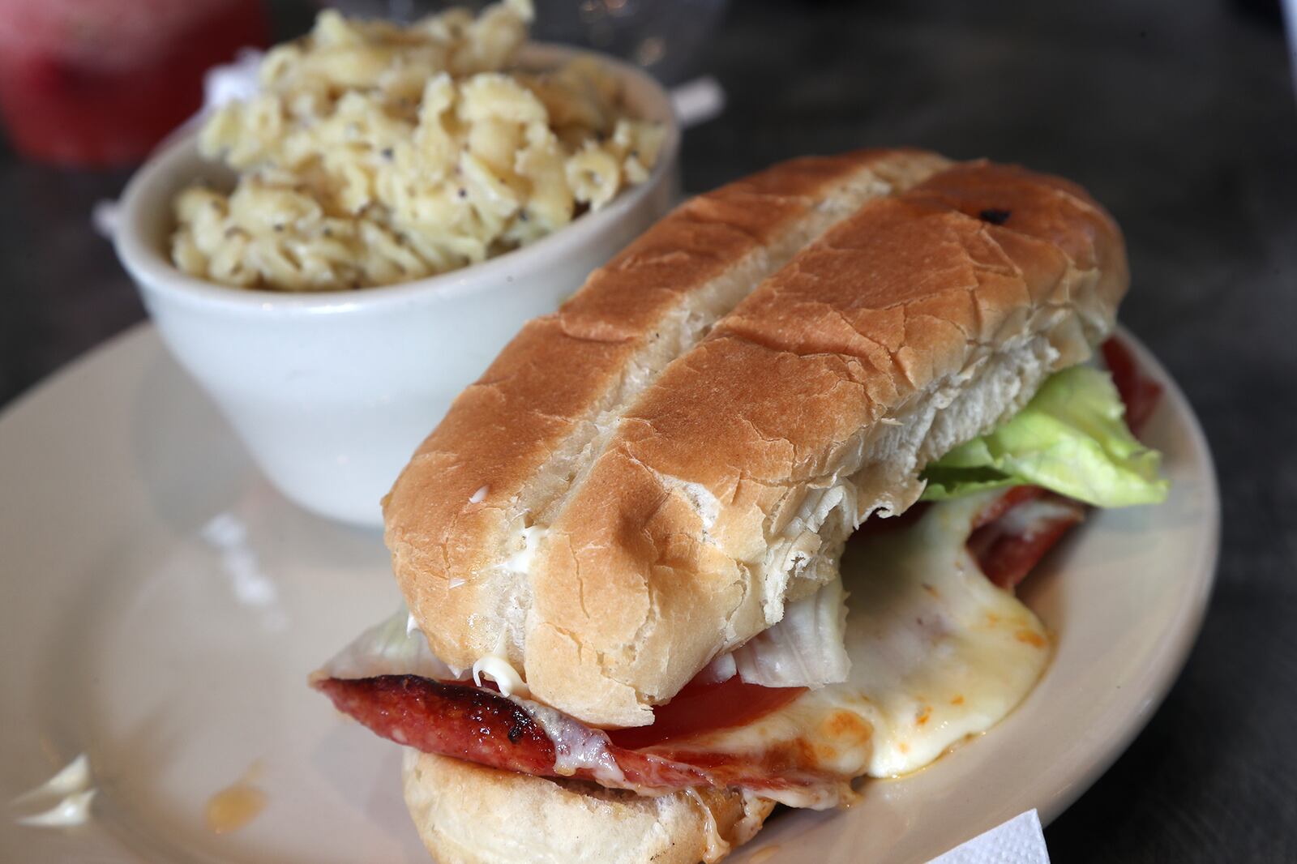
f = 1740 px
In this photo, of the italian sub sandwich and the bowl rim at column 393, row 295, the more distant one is the bowl rim.
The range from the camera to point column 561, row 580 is 285 millimeters.
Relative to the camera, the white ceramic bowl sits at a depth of 353 millimeters.
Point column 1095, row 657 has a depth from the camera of 314 millimeters.
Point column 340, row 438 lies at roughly 373 millimeters from the camera.
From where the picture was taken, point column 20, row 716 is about 347 millimeters away.
